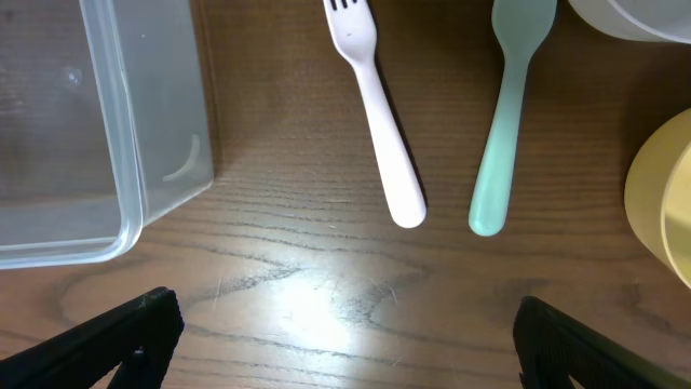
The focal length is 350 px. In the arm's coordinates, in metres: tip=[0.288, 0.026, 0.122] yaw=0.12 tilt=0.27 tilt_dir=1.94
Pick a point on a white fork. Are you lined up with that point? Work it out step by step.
White fork: pixel (371, 119)
Spot straight below the gripper: (357, 211)
Error right in the picture ~ 0.008 m
Error up in the picture ~ 0.058 m
Picture right, in the arm's axes = (cos(yaw), sin(yaw)) = (cos(0.12), sin(0.12)) = (0.993, 0.120)
Picture up, in the arm's axes = (-sin(yaw), cos(yaw)) = (-0.120, 0.993)
Move = error right * picture right + error up * picture up = 0.008 * (0.993, 0.120) + 0.058 * (-0.120, 0.993) = (0.001, 0.059) m
New position = tip + move = (0.288, 0.026) + (0.001, 0.059) = (0.289, 0.085) m
Distance to move = sqrt(0.001**2 + 0.059**2) = 0.059 m
Lined up (within 0.02 m)? 0.059 >= 0.02, so no
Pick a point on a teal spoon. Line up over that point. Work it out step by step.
Teal spoon: pixel (505, 119)
Spot straight below the gripper: (357, 211)
Error right in the picture ~ 0.087 m
Error up in the picture ~ 0.059 m
Picture right, in the arm's axes = (cos(yaw), sin(yaw)) = (cos(0.12), sin(0.12)) = (0.993, 0.120)
Picture up, in the arm's axes = (-sin(yaw), cos(yaw)) = (-0.120, 0.993)
Move = error right * picture right + error up * picture up = 0.087 * (0.993, 0.120) + 0.059 * (-0.120, 0.993) = (0.079, 0.069) m
New position = tip + move = (0.288, 0.026) + (0.079, 0.069) = (0.367, 0.095) m
Distance to move = sqrt(0.079**2 + 0.069**2) = 0.105 m
Lined up before moving (within 0.02 m)? 0.105 >= 0.02, so no
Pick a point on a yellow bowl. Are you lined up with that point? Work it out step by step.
Yellow bowl: pixel (664, 195)
Spot straight below the gripper: (357, 211)
Error right in the picture ~ 0.152 m
Error up in the picture ~ 0.021 m
Picture right, in the arm's axes = (cos(yaw), sin(yaw)) = (cos(0.12), sin(0.12)) = (0.993, 0.120)
Picture up, in the arm's axes = (-sin(yaw), cos(yaw)) = (-0.120, 0.993)
Move = error right * picture right + error up * picture up = 0.152 * (0.993, 0.120) + 0.021 * (-0.120, 0.993) = (0.148, 0.039) m
New position = tip + move = (0.288, 0.026) + (0.148, 0.039) = (0.436, 0.065) m
Distance to move = sqrt(0.148**2 + 0.039**2) = 0.153 m
Lined up (within 0.02 m)? 0.153 >= 0.02, so no
